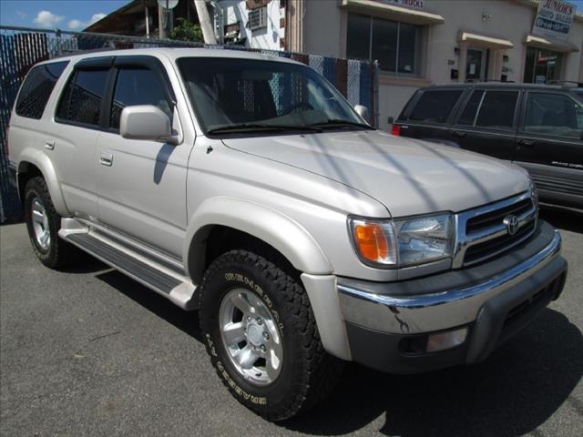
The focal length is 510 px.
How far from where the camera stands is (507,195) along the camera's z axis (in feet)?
8.67

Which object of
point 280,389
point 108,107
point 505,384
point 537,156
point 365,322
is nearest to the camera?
point 365,322

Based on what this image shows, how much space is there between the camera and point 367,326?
2.12m

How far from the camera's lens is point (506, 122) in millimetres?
6746

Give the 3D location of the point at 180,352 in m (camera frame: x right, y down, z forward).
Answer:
(-0.73, 0.89, 3.38)

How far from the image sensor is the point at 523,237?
276 centimetres

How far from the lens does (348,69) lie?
9.21 meters

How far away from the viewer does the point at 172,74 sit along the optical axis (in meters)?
3.24

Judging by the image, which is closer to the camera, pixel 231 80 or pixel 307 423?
pixel 307 423

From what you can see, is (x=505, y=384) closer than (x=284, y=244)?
No

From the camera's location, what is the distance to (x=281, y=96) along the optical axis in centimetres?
365

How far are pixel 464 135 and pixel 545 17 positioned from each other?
1342 centimetres

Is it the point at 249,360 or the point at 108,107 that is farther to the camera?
the point at 108,107

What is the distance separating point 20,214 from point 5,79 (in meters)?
1.84

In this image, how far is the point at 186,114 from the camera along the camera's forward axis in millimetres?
3051

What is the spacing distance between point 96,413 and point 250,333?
0.94 m

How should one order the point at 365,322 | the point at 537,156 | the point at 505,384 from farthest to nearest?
the point at 537,156, the point at 505,384, the point at 365,322

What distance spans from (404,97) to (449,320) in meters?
12.4

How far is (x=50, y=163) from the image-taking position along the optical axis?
4.49m

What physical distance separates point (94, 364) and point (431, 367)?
2.15 metres

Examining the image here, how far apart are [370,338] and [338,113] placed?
217 cm

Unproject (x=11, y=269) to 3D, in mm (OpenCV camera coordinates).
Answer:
(-2750, 505, 5012)

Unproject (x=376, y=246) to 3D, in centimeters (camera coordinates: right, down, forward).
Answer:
(36, 12, 216)
